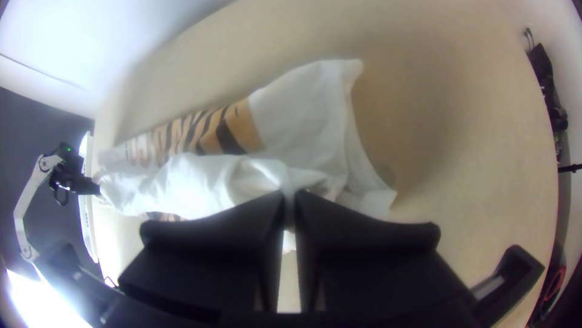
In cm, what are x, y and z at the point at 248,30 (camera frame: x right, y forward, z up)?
(-6.8, 28.8, 17.0)

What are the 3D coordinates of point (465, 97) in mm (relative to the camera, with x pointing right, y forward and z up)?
(185, 160, 44)

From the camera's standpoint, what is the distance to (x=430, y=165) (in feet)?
0.550

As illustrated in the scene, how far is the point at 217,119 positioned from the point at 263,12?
0.645 feet

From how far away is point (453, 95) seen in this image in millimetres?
167

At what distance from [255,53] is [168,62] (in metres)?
0.233

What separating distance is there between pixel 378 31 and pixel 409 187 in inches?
7.05

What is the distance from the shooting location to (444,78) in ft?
0.567

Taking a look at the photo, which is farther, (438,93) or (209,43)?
(209,43)

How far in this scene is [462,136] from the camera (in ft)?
0.516

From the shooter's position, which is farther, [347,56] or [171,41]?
[171,41]

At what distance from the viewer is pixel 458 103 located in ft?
0.537

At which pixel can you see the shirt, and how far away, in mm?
(309, 116), 173 mm

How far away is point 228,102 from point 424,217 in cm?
27.0

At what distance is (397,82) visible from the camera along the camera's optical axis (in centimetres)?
19.4

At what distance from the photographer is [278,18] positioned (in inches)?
10.62

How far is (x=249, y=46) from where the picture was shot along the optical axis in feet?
0.913

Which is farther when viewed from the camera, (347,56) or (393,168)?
(347,56)
